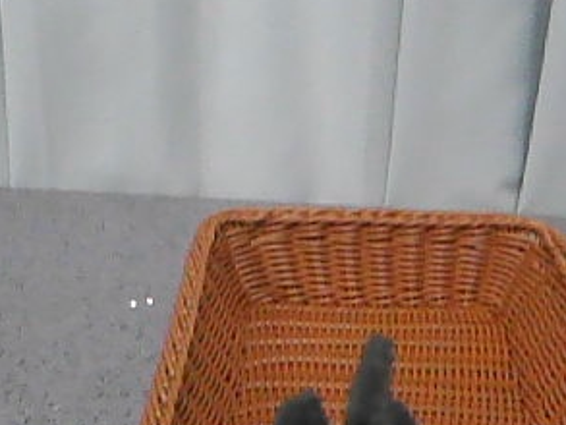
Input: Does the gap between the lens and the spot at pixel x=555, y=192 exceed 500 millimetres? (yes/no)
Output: Yes.
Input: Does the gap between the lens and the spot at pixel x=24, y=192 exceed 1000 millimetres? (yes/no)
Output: No.
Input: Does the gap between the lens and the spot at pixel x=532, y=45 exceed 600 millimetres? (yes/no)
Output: Yes.
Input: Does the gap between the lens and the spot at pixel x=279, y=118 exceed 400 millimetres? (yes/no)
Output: Yes.
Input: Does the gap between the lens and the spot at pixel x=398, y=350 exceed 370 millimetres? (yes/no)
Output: Yes.
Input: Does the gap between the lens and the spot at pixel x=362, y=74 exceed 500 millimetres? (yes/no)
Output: Yes.
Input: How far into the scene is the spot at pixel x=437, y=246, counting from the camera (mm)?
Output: Approximately 633 millimetres.
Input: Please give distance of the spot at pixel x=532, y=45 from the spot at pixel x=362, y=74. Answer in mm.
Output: The distance is about 136 millimetres.
